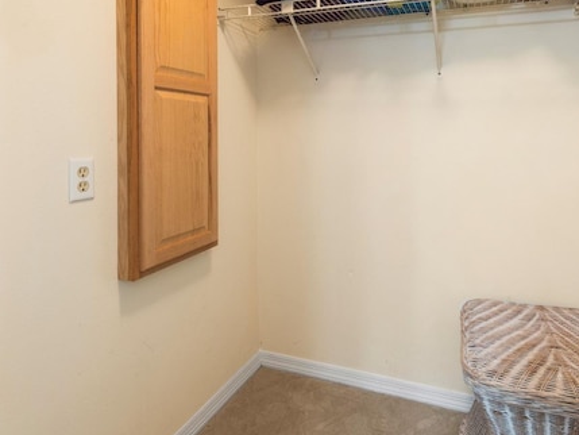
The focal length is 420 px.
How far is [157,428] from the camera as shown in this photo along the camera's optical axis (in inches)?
64.3

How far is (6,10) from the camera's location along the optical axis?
108 centimetres

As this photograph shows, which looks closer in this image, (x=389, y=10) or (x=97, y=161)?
(x=97, y=161)

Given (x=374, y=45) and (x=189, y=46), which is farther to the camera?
(x=374, y=45)

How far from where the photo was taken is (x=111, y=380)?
1.44m

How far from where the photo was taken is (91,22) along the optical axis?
1.28 metres

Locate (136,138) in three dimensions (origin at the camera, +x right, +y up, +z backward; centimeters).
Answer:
(-47, 25, -137)

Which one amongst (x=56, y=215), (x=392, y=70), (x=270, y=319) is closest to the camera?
(x=56, y=215)

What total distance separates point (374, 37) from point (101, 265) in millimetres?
1469

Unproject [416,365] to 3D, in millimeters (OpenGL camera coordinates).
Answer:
(615, -711, -1958)

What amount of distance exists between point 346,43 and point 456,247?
1081mm

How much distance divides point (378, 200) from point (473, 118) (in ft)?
1.83

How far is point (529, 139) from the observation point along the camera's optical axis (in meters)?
1.64

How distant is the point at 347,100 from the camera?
1975 millimetres

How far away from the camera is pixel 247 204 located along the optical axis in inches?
85.2

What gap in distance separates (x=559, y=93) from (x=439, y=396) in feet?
4.70

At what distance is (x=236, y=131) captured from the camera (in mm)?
2024

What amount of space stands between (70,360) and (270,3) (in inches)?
58.0

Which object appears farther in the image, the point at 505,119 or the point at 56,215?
the point at 505,119

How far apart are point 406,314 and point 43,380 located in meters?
1.43

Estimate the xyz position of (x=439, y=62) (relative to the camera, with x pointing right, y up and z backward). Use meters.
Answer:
(0.65, 0.67, -1.75)

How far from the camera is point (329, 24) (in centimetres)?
197

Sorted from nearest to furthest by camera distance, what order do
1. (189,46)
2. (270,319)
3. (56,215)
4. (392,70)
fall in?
(56,215), (189,46), (392,70), (270,319)
